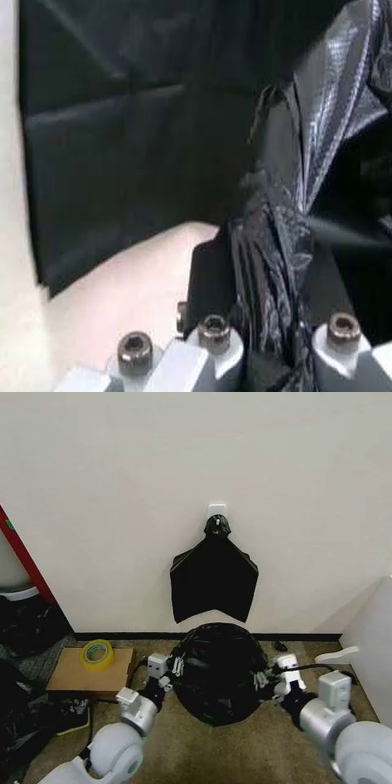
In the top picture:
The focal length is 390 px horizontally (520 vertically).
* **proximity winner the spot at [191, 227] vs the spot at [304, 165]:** The spot at [304, 165].
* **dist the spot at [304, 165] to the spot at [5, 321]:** 14 in.
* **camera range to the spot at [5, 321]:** 15 in.
